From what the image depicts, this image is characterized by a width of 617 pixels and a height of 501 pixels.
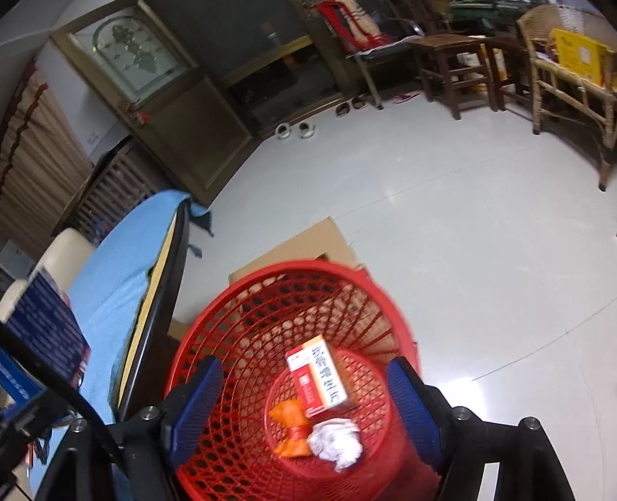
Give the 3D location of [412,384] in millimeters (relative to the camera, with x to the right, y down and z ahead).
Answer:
(39, 48, 85)

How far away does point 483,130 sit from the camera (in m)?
1.146

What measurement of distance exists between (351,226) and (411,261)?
331 mm

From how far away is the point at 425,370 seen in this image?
2.110 feet

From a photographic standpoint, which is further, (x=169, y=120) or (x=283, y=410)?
(x=169, y=120)

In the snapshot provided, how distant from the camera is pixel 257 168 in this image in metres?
2.038

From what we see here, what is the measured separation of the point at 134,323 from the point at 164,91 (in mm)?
2062

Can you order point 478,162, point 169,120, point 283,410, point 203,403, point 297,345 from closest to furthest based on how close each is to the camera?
point 203,403, point 283,410, point 297,345, point 478,162, point 169,120

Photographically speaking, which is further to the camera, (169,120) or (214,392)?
(169,120)

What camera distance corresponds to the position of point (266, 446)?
0.869ft

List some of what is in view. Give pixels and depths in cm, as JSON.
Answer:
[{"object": "red basket", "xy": [220, 327], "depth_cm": 28.6}]

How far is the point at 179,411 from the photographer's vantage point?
68 millimetres

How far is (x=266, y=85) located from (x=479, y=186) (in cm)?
220.9

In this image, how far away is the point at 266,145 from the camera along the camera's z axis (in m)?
2.313

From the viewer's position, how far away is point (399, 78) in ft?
6.593

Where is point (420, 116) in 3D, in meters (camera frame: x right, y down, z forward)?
(0.724, -0.893, 1.492)

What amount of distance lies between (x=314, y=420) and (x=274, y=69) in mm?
2764

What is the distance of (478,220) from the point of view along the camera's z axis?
851 mm
